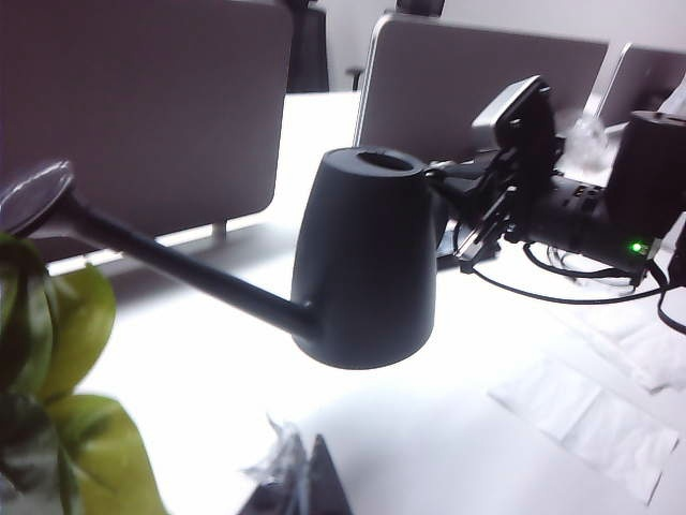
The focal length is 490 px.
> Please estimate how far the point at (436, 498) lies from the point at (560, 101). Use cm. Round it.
140
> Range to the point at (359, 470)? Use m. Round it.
0.47
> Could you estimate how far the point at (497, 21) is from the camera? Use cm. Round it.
282
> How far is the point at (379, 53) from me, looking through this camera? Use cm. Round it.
86
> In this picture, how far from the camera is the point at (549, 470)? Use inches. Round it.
20
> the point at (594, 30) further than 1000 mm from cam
yep
